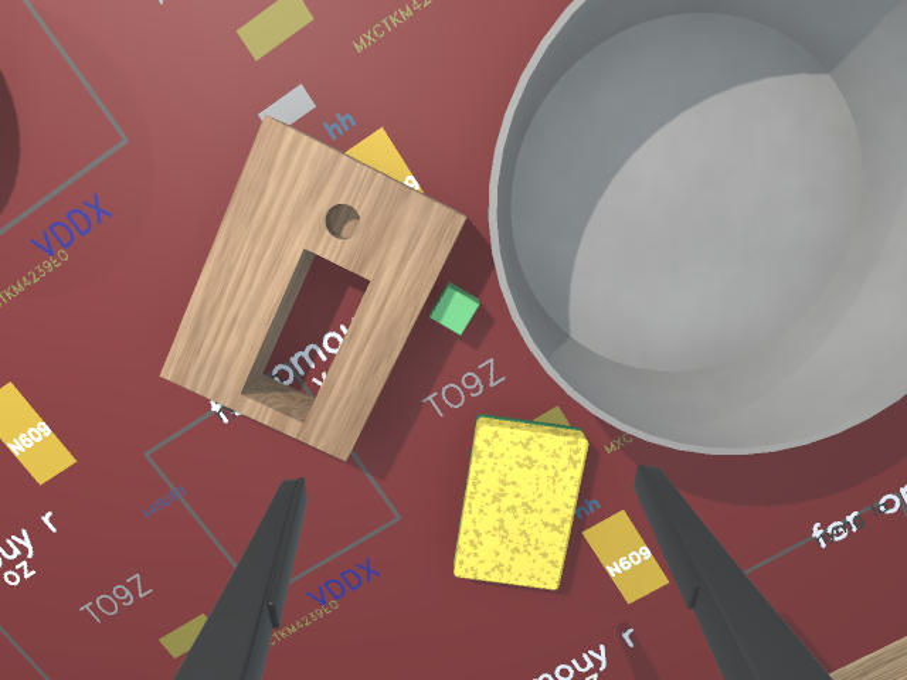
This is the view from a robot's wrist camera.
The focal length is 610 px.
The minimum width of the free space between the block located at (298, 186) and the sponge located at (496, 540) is 0.066 meters.
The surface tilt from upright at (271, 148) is 90°.
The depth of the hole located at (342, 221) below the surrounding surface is 0.015 meters.
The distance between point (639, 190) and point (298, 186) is 0.201 meters.
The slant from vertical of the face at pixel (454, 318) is 90°.
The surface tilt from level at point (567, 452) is 0°.
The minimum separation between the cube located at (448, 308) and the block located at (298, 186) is 0.007 meters.
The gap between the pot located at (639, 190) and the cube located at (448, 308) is 0.024 meters.
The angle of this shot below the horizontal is 77°.
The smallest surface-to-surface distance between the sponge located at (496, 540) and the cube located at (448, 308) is 0.060 meters.
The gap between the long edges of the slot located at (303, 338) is 0.041 meters.
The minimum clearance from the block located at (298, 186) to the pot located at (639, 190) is 0.015 meters.
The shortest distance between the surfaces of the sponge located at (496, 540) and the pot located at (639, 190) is 0.043 meters.
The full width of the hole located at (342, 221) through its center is 0.020 meters.
